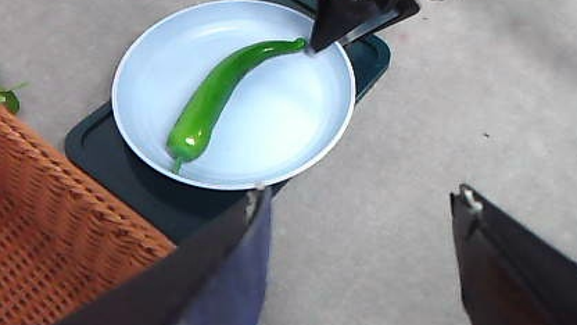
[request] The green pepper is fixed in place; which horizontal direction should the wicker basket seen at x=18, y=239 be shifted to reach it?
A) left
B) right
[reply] B)
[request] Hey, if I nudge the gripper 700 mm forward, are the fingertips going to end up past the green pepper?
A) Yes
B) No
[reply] A)
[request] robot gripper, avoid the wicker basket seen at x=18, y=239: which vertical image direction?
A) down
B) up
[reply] B)
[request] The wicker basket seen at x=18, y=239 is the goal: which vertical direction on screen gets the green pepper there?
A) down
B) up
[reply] A)
